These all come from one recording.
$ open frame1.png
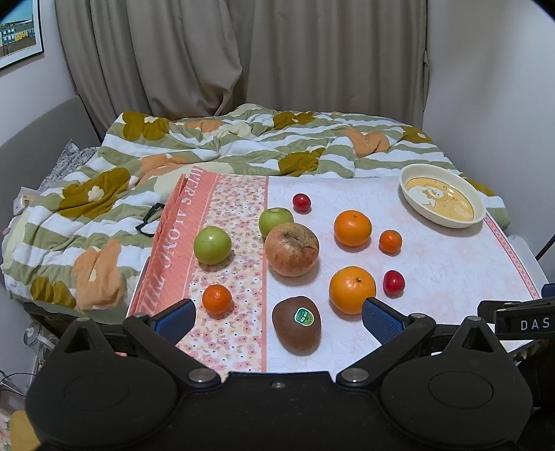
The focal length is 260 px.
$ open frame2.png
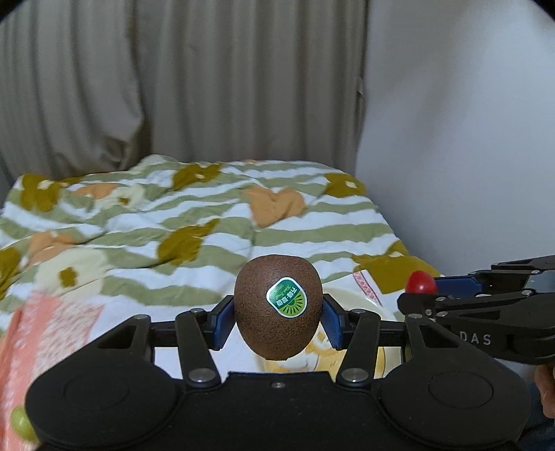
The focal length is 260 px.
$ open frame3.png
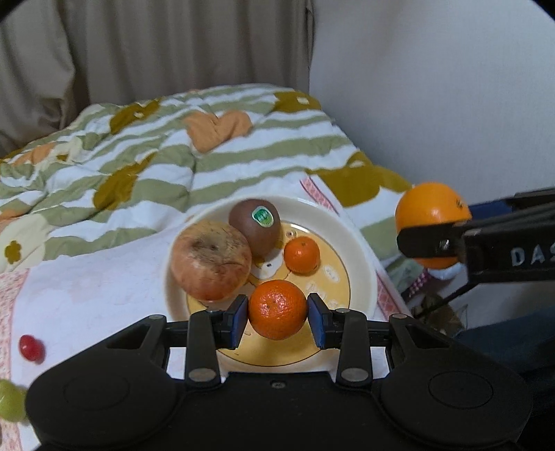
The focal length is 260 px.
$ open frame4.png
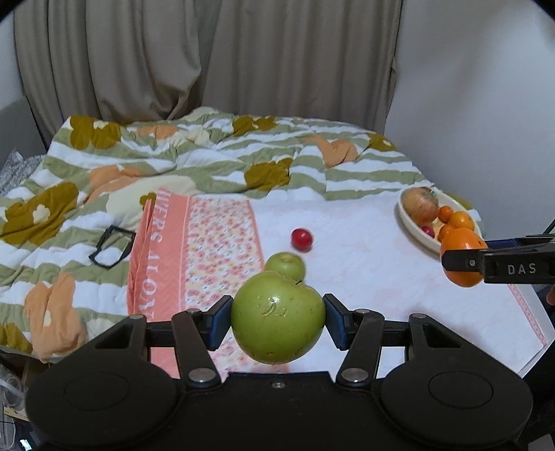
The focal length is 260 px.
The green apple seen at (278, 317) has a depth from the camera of twelve centimetres.
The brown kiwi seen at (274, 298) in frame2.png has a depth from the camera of thirteen centimetres.
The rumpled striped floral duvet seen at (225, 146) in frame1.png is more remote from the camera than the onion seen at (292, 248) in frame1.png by sixty-nine centimetres.
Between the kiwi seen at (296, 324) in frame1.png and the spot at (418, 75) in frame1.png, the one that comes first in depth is the kiwi seen at (296, 324) in frame1.png.
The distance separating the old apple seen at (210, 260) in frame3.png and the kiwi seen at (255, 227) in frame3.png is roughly six centimetres.
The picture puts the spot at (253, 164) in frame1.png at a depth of ninety centimetres.
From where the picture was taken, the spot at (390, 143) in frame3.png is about seventy-nine centimetres away.
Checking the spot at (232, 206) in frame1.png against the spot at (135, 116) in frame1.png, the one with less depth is the spot at (232, 206) in frame1.png.
